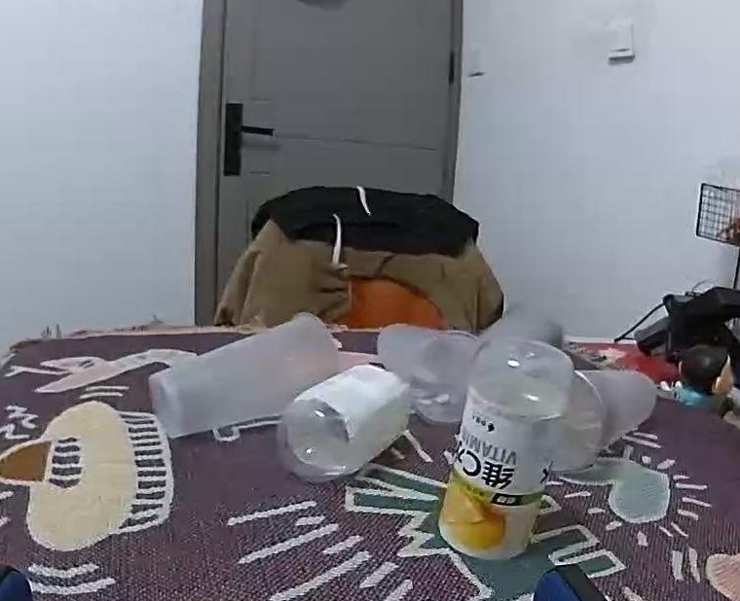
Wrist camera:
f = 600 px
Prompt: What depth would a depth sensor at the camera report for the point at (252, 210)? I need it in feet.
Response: 6.4 feet

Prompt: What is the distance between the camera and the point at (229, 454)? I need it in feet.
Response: 1.5 feet

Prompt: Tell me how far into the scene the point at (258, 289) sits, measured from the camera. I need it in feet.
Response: 4.2 feet

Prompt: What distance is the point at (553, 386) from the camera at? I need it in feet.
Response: 1.1 feet

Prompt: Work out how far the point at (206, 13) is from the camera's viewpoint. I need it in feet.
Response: 5.7 feet

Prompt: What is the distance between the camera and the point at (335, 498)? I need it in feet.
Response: 1.3 feet

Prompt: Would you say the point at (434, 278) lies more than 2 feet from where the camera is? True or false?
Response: True

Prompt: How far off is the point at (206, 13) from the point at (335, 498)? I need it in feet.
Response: 5.8 feet

